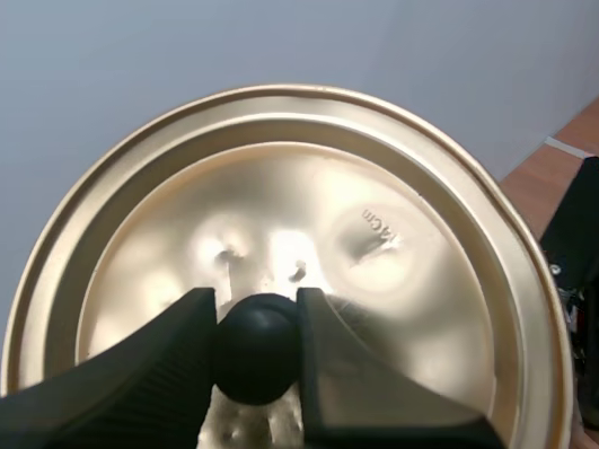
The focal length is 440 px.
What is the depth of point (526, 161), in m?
0.618
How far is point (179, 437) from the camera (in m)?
0.090
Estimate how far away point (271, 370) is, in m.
0.108
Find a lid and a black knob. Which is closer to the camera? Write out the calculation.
Lid: pixel (279, 190), depth: about 14.4 cm
Black knob: pixel (256, 354), depth: about 10.8 cm
Comparison: 10.8 < 14.4
Closer: black knob
